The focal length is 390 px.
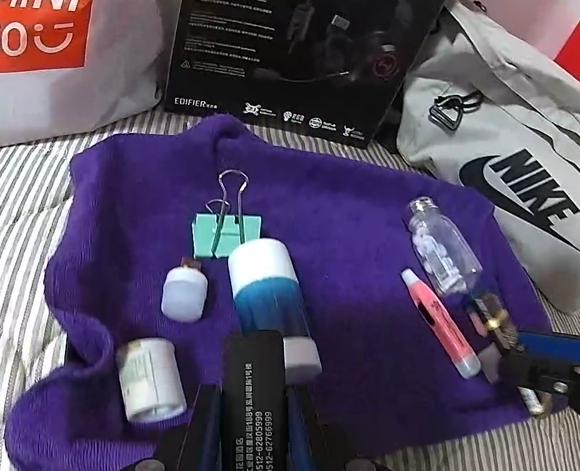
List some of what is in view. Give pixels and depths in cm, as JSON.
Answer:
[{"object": "purple towel", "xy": [321, 252], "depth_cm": 26.8}, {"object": "black lighter", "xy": [254, 446], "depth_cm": 10.0}]

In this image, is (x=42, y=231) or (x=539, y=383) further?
(x=42, y=231)

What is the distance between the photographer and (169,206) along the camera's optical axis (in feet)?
0.81

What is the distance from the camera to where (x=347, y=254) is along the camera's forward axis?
0.28 meters

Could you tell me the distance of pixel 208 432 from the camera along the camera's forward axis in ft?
0.28

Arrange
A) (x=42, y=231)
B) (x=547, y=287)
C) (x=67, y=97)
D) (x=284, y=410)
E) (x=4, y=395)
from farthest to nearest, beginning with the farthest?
(x=547, y=287), (x=67, y=97), (x=42, y=231), (x=4, y=395), (x=284, y=410)

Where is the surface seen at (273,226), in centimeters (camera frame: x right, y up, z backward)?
(-1.2, 0.6, -26.9)

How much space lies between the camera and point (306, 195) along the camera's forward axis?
0.971 ft

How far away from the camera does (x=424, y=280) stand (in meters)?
0.28

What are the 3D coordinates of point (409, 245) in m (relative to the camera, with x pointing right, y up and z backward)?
(0.098, -0.006, -0.306)

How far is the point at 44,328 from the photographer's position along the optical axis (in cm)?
17.5

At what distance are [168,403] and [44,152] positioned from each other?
23.7cm

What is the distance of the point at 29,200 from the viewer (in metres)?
0.23

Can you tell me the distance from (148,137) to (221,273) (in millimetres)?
108

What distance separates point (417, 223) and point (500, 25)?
0.23 m

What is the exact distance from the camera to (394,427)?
19.6cm

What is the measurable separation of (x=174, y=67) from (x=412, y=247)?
25.2 centimetres

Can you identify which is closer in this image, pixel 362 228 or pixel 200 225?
pixel 200 225
